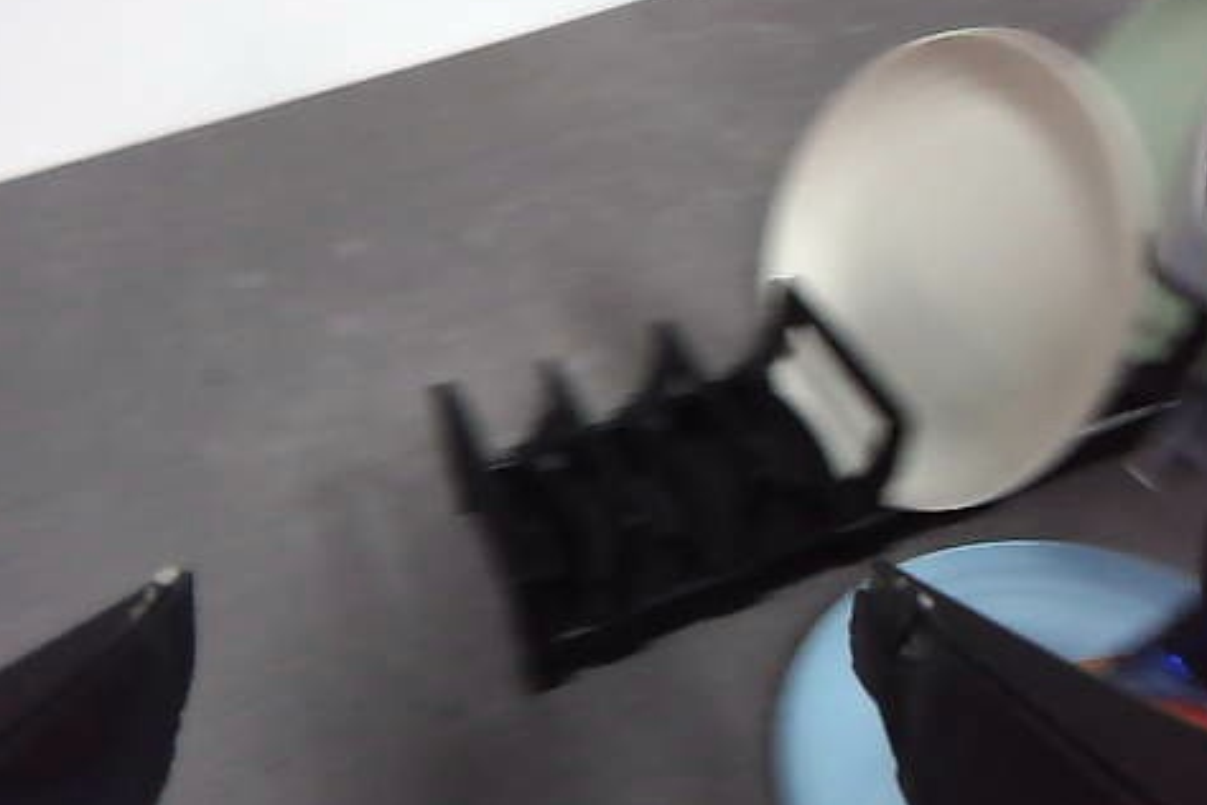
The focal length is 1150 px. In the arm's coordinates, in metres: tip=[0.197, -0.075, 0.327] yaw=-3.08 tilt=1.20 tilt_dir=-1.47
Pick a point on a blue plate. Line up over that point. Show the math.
Blue plate: pixel (1083, 599)
Where the gripper would land: below the image
Gap right in the image ~ 0.191 m
Gap up in the image ~ 0.206 m
Image right, in the arm's axes = (cos(yaw), sin(yaw)) = (cos(-3.08), sin(-3.08)) = (-0.998, -0.062)
Image up, in the arm's axes = (-sin(yaw), cos(yaw)) = (0.062, -0.998)
Move = gap right * image right + gap up * image up = 0.191 * (-0.998, -0.062) + 0.206 * (0.062, -0.998) = (-0.178, -0.217) m
Target = tip + move = (0.197, -0.075) + (-0.178, -0.217) = (0.019, -0.292) m
Length of the move = sqrt((-0.178)**2 + (-0.217)**2) = 0.281 m
Lined up before moving (within 0.02 m)? 0.281 >= 0.02, so no
